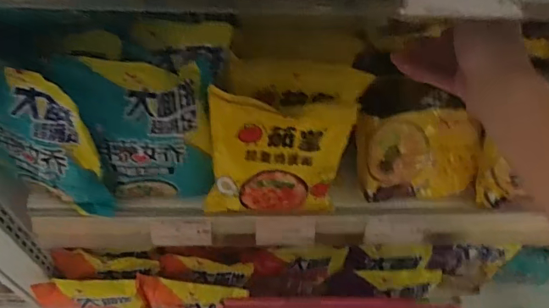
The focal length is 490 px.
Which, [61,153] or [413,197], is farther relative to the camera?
[413,197]

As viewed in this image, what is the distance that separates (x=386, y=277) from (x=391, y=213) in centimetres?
21.9

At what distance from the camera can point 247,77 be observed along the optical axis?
1.646 feet

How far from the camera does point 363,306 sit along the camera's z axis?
0.627m

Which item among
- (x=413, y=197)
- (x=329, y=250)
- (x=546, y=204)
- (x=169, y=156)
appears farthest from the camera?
(x=329, y=250)

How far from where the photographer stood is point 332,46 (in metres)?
0.523

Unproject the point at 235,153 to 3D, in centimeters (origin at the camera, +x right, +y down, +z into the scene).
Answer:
(-3.9, 0.0, 48.7)

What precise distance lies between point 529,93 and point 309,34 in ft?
0.776

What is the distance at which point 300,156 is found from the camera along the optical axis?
19.35 inches

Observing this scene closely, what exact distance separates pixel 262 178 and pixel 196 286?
289 mm

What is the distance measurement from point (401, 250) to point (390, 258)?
23mm

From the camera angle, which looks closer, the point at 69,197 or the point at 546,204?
the point at 546,204

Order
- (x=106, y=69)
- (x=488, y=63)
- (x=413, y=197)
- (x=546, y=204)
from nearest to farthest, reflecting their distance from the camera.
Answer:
(x=546, y=204) < (x=488, y=63) < (x=106, y=69) < (x=413, y=197)

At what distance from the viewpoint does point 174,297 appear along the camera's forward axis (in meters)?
0.736

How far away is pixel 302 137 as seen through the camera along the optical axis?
18.84 inches

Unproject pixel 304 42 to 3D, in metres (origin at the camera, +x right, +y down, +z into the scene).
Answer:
(0.032, -0.117, 0.512)

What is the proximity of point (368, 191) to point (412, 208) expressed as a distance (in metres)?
0.061

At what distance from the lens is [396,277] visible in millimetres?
751

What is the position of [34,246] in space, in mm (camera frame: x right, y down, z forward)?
(-327, 126, 665)

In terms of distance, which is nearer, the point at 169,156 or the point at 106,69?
the point at 106,69

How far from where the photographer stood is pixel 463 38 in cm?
39.4

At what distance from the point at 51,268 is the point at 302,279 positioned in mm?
386

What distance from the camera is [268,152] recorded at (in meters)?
0.486
